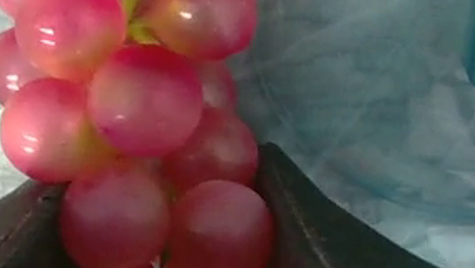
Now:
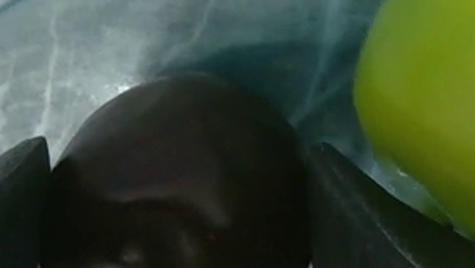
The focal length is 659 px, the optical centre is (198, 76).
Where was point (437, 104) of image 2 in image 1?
out of view
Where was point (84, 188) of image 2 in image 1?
moved
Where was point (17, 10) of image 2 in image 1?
out of view
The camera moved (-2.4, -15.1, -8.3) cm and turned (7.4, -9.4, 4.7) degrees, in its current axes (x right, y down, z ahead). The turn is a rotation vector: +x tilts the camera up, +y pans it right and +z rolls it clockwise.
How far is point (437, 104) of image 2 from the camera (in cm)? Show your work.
Match in image 1: out of view, so can't triangulate
Depth ≈ 11.6 cm
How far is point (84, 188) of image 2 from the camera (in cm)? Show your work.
Match in image 1: it moved, so can't triangulate
Depth ≈ 13.4 cm
